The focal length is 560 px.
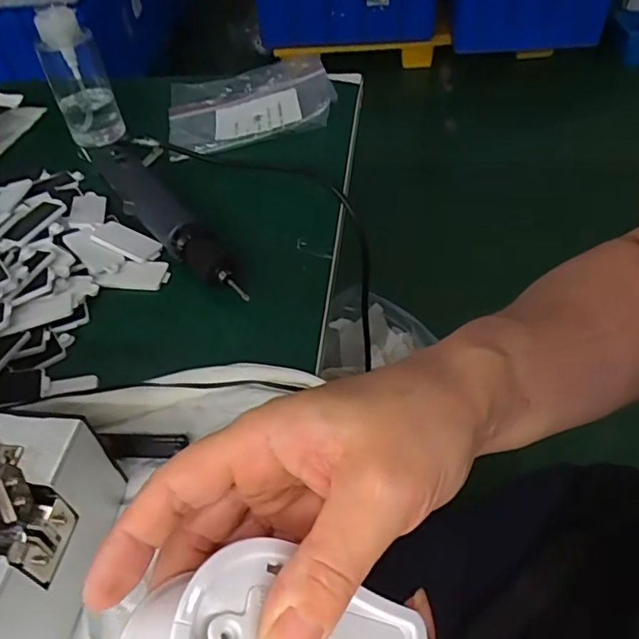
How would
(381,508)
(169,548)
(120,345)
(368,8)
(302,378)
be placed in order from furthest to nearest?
(368,8)
(120,345)
(302,378)
(169,548)
(381,508)

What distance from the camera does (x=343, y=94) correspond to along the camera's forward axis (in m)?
0.716

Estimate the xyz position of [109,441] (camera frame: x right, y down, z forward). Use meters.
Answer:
(-0.138, 0.080, 0.367)

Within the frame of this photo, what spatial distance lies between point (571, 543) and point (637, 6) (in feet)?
8.266

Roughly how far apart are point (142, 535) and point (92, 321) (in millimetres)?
309

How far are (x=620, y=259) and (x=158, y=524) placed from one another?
11.15 inches

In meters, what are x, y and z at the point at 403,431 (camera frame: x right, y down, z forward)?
(0.027, 0.037, 0.183)

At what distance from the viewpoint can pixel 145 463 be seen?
369mm

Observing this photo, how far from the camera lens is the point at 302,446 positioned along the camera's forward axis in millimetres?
190

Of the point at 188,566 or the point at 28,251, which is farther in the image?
the point at 28,251

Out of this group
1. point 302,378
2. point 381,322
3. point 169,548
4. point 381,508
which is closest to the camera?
point 381,508

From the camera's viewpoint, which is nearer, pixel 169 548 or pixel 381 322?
pixel 169 548

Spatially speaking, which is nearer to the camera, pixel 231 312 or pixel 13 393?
pixel 13 393

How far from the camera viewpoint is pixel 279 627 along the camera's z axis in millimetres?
164

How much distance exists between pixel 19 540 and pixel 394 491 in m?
0.195

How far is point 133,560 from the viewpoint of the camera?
0.190 m

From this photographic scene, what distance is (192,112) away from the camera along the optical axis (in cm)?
68.3

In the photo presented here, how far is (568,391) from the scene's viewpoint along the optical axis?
0.262 meters

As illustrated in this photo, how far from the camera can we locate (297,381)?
0.396m

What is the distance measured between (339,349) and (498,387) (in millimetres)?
667

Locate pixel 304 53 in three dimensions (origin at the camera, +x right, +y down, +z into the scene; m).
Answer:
(-0.062, -1.127, 2.365)

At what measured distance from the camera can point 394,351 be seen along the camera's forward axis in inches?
35.49

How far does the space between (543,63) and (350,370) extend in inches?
71.36
